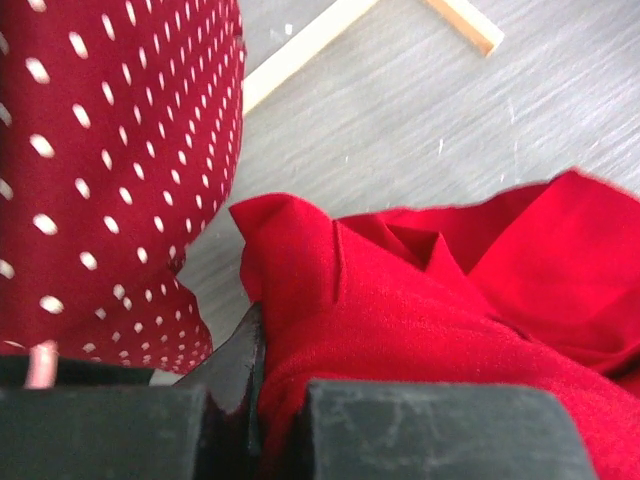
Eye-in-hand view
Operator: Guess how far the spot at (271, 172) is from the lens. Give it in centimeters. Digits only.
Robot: 44.6
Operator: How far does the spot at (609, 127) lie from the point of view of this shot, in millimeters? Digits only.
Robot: 503
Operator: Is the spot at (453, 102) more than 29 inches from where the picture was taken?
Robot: no
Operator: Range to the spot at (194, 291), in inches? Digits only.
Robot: 16.3
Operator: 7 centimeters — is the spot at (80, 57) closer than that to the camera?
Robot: no
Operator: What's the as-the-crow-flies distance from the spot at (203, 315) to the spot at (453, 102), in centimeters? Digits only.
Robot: 34.9
